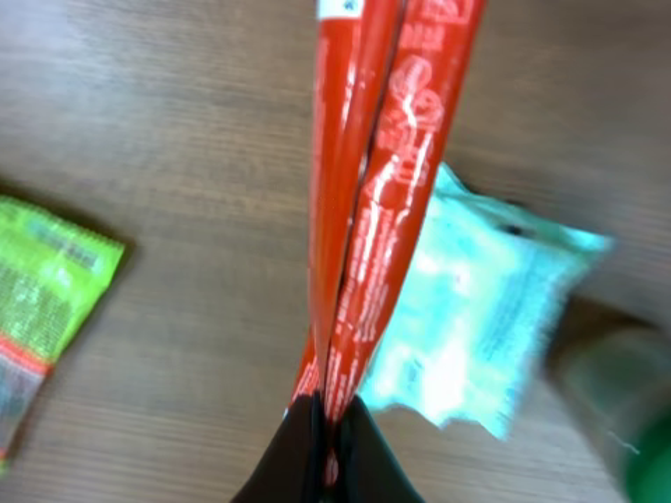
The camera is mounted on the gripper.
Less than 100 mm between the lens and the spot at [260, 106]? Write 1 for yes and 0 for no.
0
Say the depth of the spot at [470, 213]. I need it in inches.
7.9
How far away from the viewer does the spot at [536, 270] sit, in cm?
19.5
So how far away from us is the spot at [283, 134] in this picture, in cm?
21.7
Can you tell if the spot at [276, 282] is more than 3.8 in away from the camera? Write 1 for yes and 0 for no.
1
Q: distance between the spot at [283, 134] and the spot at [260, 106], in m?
0.017
